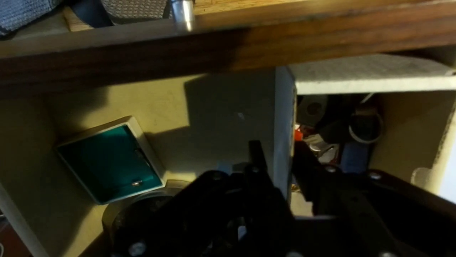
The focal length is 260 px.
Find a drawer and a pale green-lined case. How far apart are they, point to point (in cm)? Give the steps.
Drawer: pixel (164, 107), depth ≈ 22.5 cm
Pale green-lined case: pixel (110, 164), depth ≈ 24.2 cm
Offset across the image ≈ 7.4 cm
Depth offset = 24.2 − 22.5 = 1.7 cm
Total distance = √(offset across the image² + depth offset²) = √(7.4² + 1.7²) = 7.6 cm
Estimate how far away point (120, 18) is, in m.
1.037
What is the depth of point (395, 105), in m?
0.189
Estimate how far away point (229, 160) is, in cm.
24.8
